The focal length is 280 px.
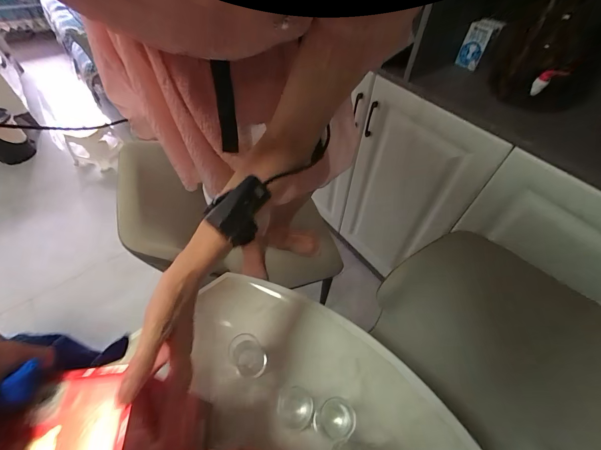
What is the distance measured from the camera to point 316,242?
1023mm

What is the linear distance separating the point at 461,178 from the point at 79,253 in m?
2.096

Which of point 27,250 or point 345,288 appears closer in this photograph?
point 345,288

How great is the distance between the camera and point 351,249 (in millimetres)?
1373

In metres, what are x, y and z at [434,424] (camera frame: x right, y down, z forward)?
(0.217, 0.323, 0.454)

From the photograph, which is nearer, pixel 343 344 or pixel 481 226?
pixel 343 344

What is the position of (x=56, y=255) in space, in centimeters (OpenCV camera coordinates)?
(-145.9, 18.1, 167.9)

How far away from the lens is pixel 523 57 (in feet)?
2.080

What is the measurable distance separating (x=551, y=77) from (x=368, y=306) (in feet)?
3.161

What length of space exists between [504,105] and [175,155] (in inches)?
29.49

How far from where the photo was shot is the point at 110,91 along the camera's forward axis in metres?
0.510

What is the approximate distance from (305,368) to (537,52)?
2.669 ft

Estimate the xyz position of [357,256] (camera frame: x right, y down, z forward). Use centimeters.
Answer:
(27.5, 14.9, 134.4)

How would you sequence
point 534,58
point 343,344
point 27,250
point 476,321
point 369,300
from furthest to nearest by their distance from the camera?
point 27,250
point 369,300
point 476,321
point 534,58
point 343,344

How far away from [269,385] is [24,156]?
222.8 centimetres

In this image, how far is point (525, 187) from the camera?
63.9 centimetres

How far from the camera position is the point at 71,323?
1538mm

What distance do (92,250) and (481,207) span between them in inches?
83.11

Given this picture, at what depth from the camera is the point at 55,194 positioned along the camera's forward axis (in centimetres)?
180.3

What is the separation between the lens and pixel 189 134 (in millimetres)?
516

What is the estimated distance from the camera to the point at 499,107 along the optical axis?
0.674m

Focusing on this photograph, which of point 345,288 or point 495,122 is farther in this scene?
point 345,288

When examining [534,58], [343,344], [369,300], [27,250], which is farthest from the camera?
[27,250]
